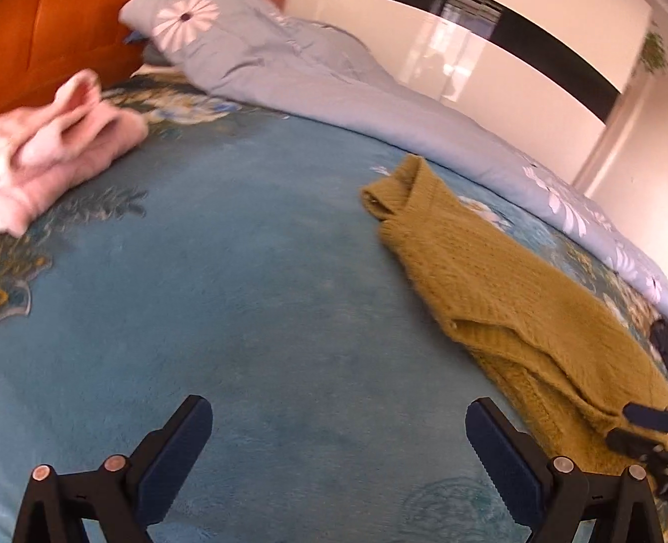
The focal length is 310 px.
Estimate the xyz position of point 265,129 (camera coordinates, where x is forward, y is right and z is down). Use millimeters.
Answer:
(439, -104, -222)

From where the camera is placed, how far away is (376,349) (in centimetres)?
19.0

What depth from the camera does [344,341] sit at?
188 mm

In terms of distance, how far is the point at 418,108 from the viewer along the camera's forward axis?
690 millimetres

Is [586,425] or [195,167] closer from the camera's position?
[586,425]

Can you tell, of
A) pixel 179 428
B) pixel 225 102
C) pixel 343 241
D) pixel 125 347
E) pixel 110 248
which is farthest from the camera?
pixel 225 102

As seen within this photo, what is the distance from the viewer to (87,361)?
0.425 feet

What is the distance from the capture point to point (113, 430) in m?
0.11

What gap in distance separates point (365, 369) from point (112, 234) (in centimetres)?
21.9

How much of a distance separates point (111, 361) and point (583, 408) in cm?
32.8

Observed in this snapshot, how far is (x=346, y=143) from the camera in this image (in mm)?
478

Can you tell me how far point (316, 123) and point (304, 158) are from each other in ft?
0.60

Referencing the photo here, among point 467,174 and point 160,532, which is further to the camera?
point 467,174

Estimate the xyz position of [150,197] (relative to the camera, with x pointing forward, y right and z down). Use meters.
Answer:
(0.250, -0.171, -0.074)

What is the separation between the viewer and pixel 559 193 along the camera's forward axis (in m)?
0.62

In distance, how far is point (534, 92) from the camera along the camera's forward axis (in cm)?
121.0

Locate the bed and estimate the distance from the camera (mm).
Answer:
[241, 306], 189 mm

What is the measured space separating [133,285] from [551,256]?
21.56 inches
